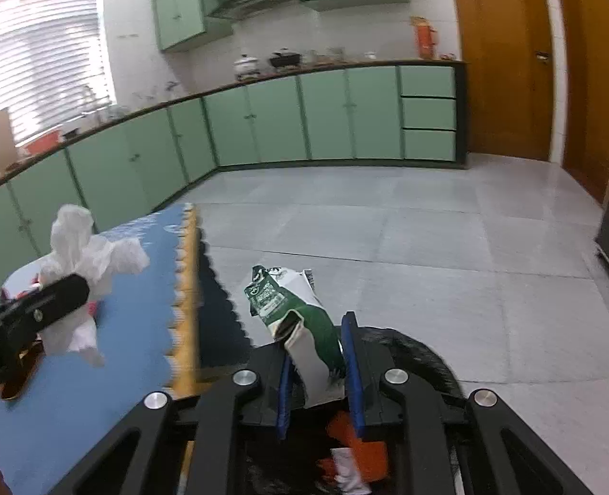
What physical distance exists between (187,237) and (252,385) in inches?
16.49

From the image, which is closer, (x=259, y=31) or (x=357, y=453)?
(x=357, y=453)

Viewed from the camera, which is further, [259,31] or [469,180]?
[259,31]

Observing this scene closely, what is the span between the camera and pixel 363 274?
1096 mm

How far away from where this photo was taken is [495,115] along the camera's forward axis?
6.361ft

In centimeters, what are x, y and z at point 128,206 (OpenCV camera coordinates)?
(-123.5, -28.6, 177.8)

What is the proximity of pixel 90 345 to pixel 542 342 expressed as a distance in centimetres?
102.2

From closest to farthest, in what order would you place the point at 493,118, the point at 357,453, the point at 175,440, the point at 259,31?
the point at 175,440 → the point at 357,453 → the point at 493,118 → the point at 259,31

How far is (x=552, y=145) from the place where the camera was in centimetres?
181.8

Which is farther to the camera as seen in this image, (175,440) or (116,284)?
(116,284)

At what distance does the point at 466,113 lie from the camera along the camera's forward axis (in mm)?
1616

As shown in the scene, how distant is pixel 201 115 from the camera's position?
2344 mm

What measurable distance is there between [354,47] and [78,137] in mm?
2242

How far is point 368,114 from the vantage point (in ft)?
6.25

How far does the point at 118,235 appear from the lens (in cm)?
48.8

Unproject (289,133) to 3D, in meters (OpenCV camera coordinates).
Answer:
(-0.128, -0.907, 2.218)

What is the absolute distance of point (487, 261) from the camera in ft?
3.33

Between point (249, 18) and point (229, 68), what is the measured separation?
0.59 meters

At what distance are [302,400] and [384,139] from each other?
6.979 feet

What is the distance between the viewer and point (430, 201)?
4.977 feet

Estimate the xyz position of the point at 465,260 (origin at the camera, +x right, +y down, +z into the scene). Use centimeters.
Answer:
(64.1, 5.3, 104.9)

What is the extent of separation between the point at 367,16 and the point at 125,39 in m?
2.21

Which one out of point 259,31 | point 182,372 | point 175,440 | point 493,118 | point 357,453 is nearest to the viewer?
point 175,440
